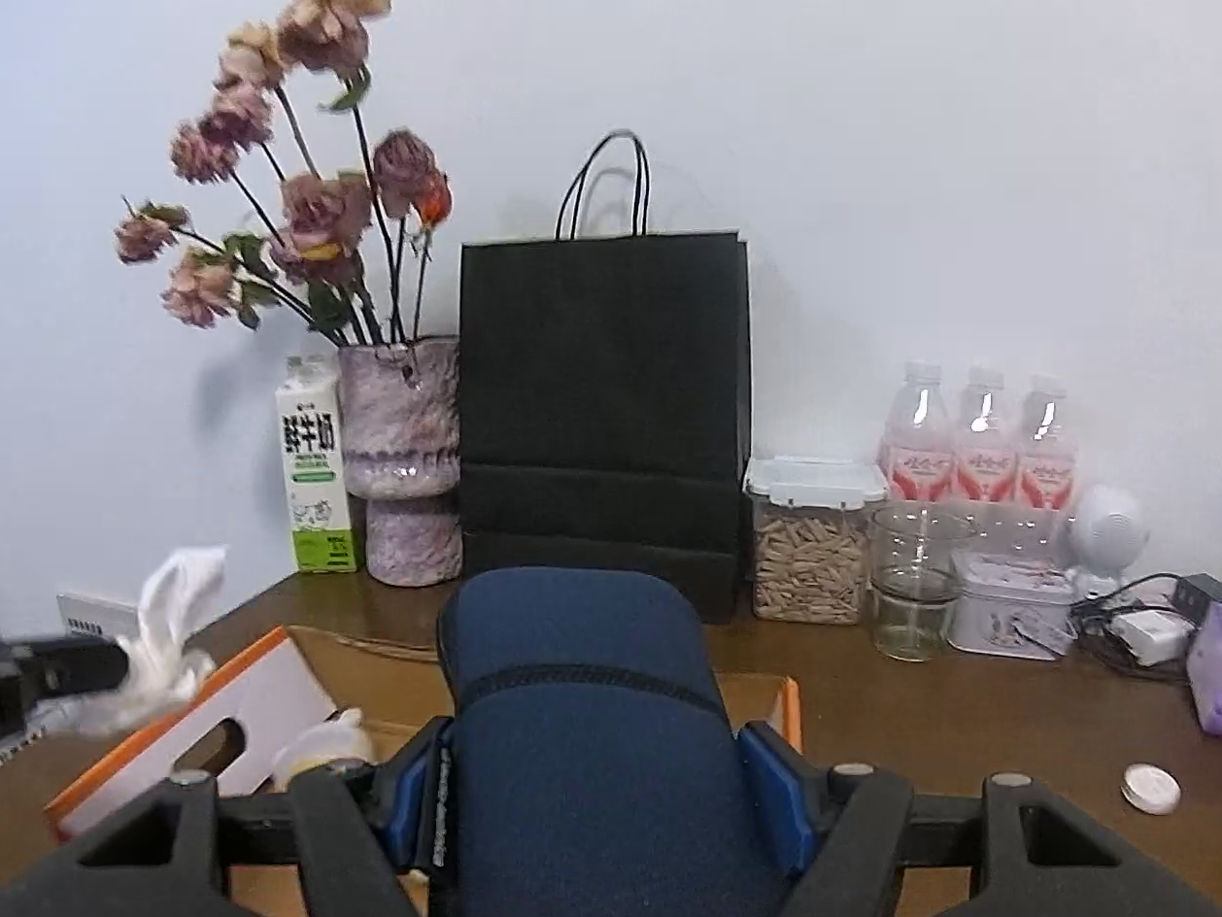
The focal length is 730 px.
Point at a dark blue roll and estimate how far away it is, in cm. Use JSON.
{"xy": [602, 804], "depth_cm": 10.2}
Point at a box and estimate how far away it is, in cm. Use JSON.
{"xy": [306, 401], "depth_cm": 69.3}
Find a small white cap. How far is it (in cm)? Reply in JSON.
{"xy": [1153, 792], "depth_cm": 33.7}
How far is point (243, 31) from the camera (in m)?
0.437
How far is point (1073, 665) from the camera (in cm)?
50.6
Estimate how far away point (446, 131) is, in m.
0.648
